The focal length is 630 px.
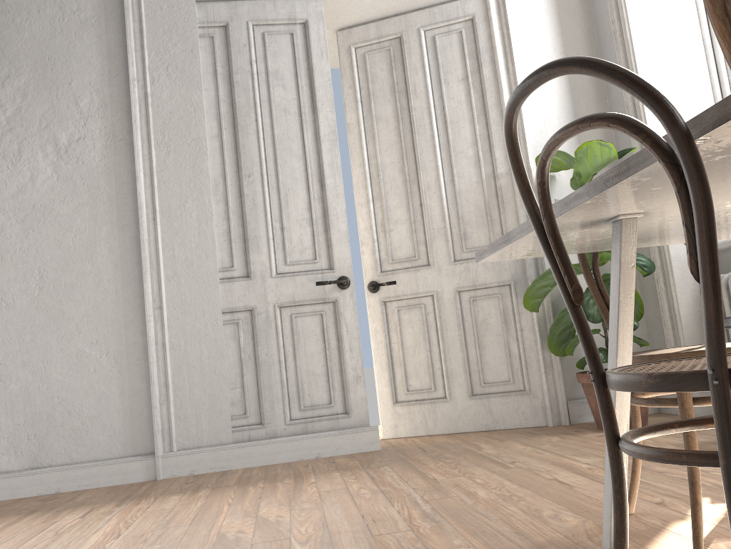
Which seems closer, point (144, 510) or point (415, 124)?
point (144, 510)

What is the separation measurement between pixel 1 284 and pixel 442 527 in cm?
288

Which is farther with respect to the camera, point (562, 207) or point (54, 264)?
point (54, 264)

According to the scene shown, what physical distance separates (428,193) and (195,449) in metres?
2.12

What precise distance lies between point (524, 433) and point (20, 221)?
3.11 meters

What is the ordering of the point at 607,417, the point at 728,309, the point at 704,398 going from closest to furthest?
the point at 607,417 → the point at 704,398 → the point at 728,309

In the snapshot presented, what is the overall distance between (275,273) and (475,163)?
1478 mm

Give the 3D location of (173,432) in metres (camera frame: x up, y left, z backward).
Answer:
(-0.84, 1.07, -3.52)

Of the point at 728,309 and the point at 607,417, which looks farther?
the point at 728,309

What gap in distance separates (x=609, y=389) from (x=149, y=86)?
3465 mm

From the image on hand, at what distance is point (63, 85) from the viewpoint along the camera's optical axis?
147 inches

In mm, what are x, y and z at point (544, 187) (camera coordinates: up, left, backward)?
(160, -311, -1100)

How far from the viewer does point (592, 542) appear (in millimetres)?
1590

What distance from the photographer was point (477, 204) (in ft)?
13.3

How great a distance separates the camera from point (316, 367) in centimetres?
372

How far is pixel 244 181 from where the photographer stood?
3794 millimetres

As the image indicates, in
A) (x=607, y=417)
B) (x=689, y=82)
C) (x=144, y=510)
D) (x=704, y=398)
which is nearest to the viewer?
(x=607, y=417)

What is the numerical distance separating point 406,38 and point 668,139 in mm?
3686

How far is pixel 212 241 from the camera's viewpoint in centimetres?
370

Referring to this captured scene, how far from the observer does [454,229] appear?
4.09 metres

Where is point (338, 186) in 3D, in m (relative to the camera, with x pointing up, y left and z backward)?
(0.57, 0.17, -3.86)

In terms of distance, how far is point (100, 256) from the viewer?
11.9ft

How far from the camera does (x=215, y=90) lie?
152 inches
